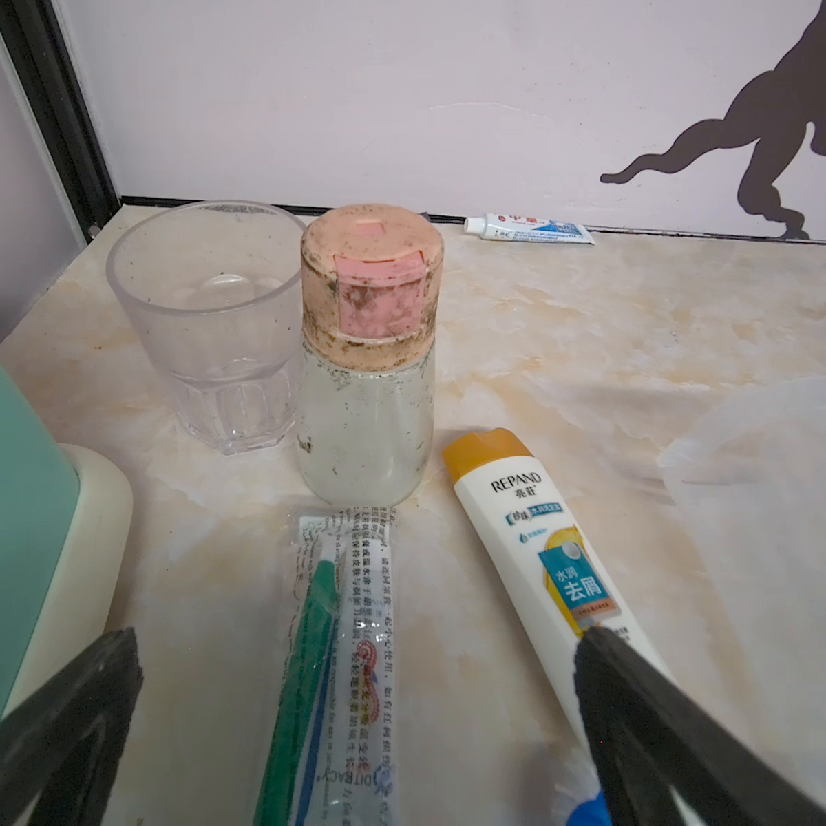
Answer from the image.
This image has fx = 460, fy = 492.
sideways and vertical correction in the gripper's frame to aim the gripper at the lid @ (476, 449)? Right by 5.8 centimeters, down by 2.8 centimeters
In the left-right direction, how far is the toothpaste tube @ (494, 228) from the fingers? Right by 11.7 centimeters
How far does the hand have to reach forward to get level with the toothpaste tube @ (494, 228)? About 33.0 centimeters
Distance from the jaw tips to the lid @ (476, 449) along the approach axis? About 11.7 centimeters
